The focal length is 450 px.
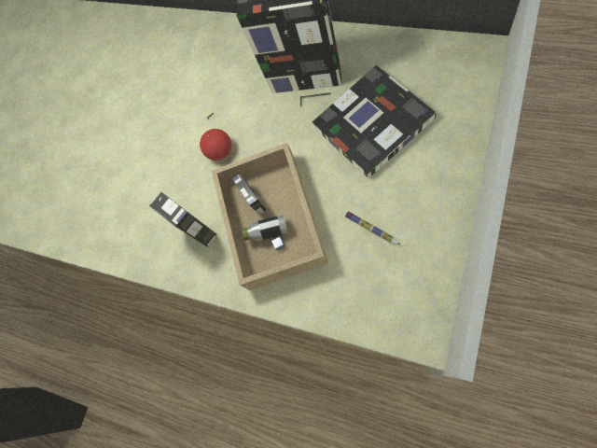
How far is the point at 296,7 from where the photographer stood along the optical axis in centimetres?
93.6

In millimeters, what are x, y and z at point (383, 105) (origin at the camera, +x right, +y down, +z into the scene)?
(212, -296, 1118)

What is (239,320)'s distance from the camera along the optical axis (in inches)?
74.33

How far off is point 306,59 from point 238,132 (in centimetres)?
26.8

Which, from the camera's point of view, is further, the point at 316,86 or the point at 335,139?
the point at 316,86

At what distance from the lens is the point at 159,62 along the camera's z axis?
53.26 inches

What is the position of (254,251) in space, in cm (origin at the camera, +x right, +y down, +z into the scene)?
(-10.8, 6.7, 110.0)

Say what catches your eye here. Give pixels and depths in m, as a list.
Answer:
- box [182,219]: 0.978 m
- bottle [265,229]: 1.055 m

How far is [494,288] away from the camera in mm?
1715

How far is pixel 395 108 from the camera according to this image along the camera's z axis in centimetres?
110.8

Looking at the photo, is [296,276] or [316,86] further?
[316,86]

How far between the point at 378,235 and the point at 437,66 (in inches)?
18.72

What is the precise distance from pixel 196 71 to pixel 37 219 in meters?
0.618

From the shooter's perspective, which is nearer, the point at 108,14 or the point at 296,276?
the point at 296,276

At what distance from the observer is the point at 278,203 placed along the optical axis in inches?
44.32

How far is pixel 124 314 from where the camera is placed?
79.04 inches

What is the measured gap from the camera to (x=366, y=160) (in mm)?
1083

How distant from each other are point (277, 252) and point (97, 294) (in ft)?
4.386
